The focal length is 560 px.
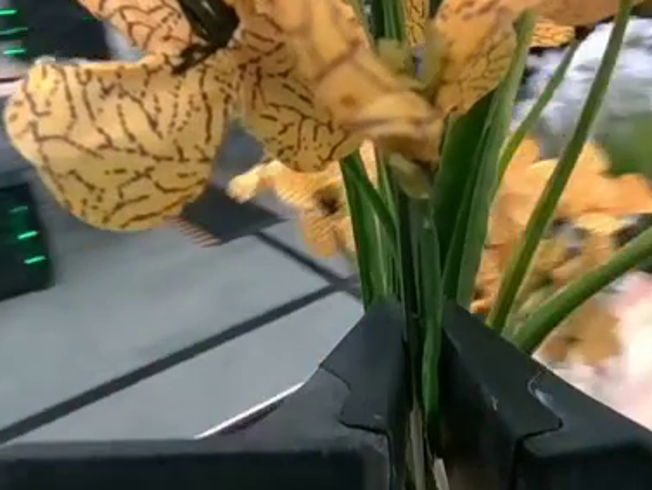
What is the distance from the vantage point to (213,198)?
3.678m

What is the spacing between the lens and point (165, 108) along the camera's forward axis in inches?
3.38

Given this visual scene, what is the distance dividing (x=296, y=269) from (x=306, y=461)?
265.7cm

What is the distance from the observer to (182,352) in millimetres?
2148

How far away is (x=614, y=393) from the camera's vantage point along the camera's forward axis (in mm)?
517

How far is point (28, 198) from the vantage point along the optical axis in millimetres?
2576

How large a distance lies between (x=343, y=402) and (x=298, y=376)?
76.49 inches

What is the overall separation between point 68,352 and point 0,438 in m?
0.438

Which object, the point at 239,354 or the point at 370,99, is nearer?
the point at 370,99

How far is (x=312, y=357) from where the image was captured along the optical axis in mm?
2056

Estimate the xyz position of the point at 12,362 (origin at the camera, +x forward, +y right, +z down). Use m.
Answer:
(2.159, -1.155, 0.434)

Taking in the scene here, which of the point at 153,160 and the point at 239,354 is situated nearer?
the point at 153,160

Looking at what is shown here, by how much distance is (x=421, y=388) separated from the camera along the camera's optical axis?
96mm

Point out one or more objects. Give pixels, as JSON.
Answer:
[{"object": "blossoms", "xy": [239, 52]}]

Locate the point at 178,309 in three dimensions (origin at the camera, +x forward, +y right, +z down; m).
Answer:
(2.443, -0.621, 0.271)

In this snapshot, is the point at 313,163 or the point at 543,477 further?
the point at 313,163

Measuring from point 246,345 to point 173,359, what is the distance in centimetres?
26.4

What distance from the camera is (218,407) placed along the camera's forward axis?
1843 millimetres
